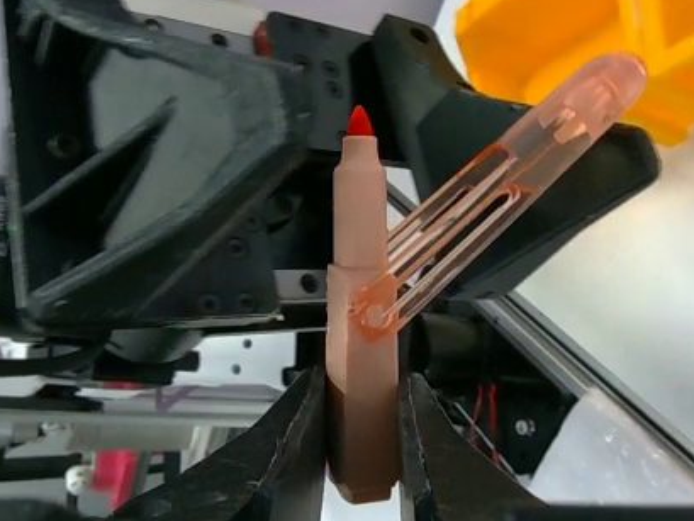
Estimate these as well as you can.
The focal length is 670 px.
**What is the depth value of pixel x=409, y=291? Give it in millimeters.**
136 millimeters

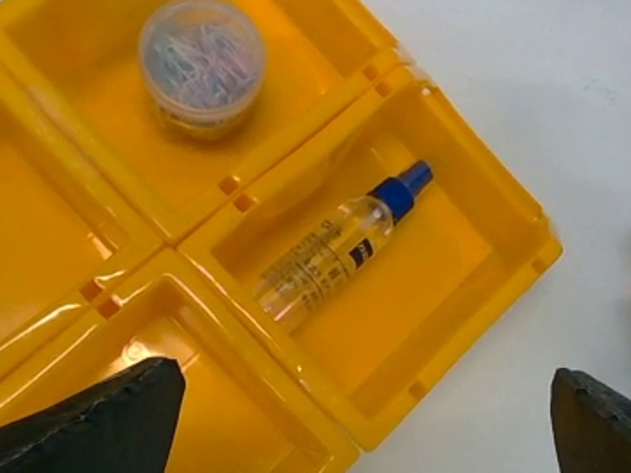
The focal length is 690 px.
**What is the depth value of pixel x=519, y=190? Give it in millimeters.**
375 millimeters

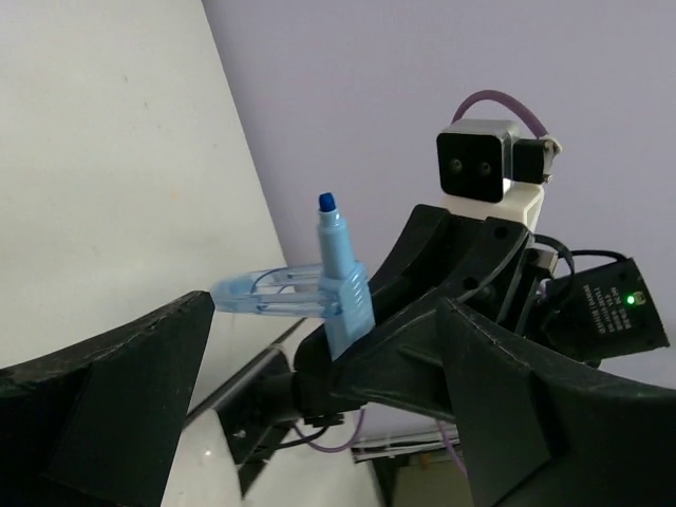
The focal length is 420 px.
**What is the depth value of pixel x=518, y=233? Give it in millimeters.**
193 millimeters

